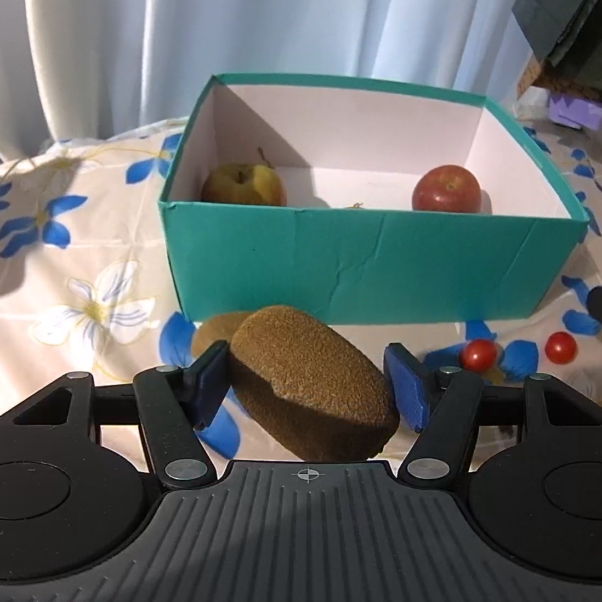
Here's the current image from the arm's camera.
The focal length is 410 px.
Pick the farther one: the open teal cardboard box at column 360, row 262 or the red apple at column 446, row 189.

the red apple

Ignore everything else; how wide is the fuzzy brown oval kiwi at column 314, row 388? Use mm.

41 mm

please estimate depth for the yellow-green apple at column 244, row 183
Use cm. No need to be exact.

31 cm

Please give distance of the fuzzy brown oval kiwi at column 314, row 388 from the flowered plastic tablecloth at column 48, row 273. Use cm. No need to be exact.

29 cm

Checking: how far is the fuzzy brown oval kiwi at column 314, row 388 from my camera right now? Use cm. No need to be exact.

12 cm

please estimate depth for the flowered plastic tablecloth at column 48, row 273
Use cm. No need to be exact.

30 cm

